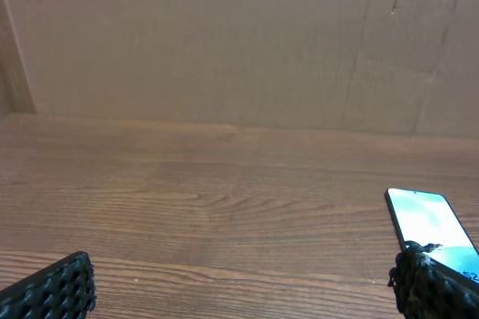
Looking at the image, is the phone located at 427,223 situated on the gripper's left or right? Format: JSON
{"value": "right"}

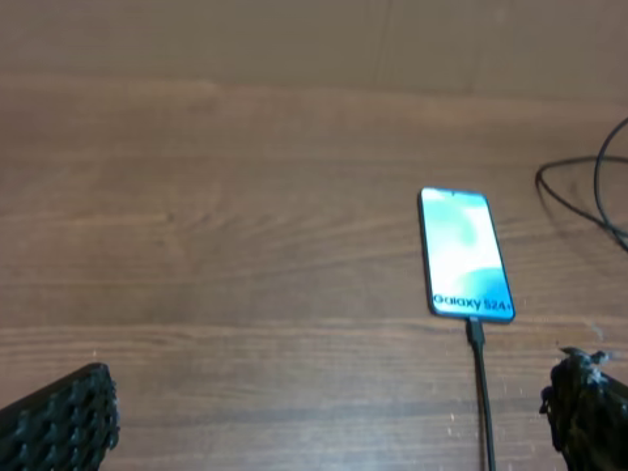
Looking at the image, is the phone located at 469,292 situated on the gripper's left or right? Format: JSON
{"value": "right"}

